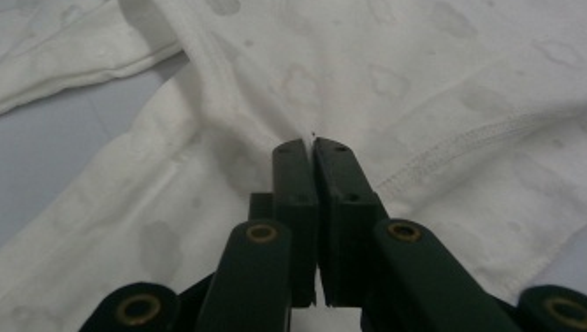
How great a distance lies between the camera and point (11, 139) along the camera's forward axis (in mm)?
149

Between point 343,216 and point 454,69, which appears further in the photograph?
point 454,69

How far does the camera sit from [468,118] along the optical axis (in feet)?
0.470

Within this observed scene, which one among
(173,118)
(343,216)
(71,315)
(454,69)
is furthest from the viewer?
(454,69)

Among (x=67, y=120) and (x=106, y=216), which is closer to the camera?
(x=106, y=216)

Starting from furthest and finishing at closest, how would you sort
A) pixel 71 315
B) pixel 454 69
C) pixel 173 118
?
pixel 454 69
pixel 173 118
pixel 71 315

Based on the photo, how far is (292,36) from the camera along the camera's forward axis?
16.7cm

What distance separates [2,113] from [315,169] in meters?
0.140

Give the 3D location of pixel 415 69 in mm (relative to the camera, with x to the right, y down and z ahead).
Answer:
(53, -42, 166)

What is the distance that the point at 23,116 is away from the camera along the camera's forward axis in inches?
6.03

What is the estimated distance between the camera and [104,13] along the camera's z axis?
174mm

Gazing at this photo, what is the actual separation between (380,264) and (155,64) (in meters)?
0.139

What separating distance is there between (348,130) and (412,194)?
0.033 m

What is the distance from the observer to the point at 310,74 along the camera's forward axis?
0.158 m

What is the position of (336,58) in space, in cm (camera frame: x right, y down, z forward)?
(1.8, -4.6, 16.4)

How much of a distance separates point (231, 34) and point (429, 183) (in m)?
0.103

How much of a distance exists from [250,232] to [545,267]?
0.087m

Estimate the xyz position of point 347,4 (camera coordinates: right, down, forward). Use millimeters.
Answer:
(25, -76, 178)

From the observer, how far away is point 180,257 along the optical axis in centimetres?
11.0

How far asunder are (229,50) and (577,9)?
0.542 ft

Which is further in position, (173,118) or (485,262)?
(173,118)

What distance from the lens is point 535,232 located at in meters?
0.114

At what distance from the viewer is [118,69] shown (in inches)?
6.37
